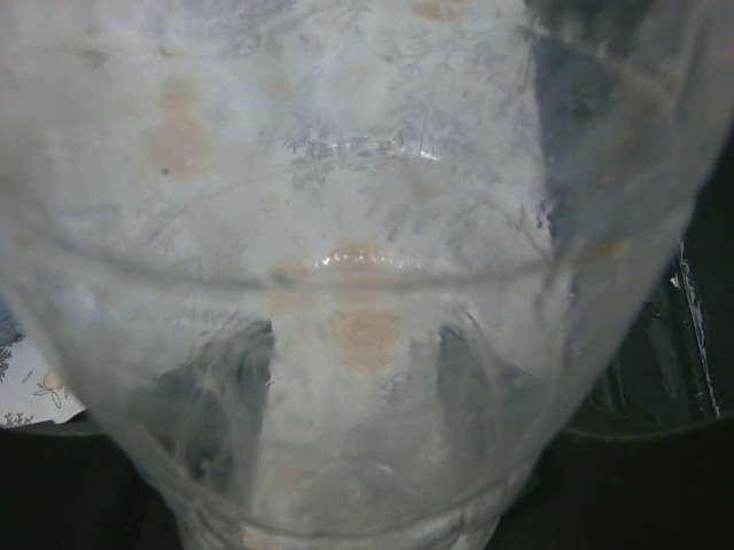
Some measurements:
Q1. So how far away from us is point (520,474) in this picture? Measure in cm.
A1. Approx. 7.0 cm

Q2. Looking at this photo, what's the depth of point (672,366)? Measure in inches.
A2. Approx. 9.2 in

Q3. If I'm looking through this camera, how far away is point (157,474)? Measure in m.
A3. Approx. 0.068 m

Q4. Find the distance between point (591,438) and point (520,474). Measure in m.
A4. Approx. 0.019 m

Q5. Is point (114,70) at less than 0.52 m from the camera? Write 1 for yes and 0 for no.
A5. 1

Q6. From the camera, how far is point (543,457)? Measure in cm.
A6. Approx. 6.2 cm

